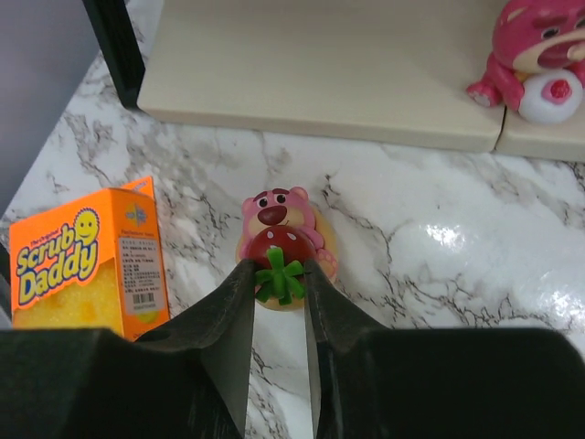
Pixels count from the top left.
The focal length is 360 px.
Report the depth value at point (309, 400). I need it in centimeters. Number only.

21.2

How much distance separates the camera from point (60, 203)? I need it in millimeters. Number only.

310

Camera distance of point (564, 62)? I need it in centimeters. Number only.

13.1

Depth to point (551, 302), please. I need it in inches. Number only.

6.9

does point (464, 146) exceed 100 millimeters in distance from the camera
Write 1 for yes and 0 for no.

1

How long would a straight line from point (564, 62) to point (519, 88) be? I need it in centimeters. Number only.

1.7

